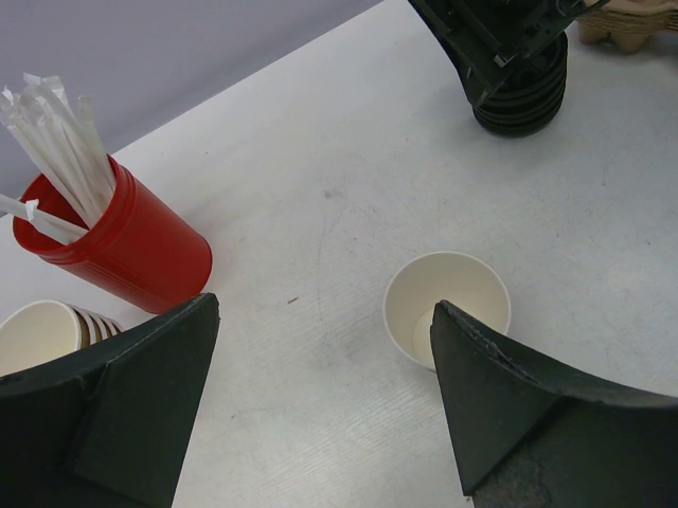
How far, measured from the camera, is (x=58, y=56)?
51.2 cm

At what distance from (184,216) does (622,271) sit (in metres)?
0.47

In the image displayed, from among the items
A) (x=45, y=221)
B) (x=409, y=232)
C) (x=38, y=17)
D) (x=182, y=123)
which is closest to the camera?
(x=45, y=221)

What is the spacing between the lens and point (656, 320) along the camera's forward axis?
1.095 ft

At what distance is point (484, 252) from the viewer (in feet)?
1.30

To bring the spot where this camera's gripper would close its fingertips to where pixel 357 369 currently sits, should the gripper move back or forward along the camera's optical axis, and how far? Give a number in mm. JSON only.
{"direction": "forward", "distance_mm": 229}

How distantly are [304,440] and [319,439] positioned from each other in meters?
0.01

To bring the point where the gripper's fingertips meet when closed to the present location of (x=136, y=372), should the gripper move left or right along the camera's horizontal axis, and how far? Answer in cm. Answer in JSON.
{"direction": "left", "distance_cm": 3.9}

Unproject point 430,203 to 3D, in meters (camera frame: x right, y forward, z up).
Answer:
(0.097, 0.433, 0.057)

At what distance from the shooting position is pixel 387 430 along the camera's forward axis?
351 mm

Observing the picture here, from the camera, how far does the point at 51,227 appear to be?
344 millimetres

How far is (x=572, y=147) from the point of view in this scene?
1.375ft

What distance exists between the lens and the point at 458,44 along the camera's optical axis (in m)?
0.32

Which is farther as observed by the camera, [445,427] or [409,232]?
[409,232]

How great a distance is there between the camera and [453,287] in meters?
0.34

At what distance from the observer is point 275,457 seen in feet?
1.19

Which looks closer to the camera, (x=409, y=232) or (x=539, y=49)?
(x=539, y=49)

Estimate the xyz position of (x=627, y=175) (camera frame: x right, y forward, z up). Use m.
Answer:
(0.277, 0.392, 0.080)

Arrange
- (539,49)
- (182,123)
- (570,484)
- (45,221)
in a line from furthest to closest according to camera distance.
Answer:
(182,123) > (45,221) > (539,49) > (570,484)

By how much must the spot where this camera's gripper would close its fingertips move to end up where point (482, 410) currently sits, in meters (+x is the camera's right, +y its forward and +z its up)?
(0.038, -0.055, -0.018)

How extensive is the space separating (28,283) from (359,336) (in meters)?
0.45

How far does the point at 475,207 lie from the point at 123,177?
0.33 m

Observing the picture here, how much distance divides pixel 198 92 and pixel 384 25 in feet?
0.95

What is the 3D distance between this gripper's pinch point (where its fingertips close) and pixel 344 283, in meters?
0.27

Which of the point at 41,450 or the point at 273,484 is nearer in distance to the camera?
the point at 41,450

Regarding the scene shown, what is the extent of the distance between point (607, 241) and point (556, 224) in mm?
44

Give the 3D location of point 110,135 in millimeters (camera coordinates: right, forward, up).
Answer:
(-342, 625, 186)
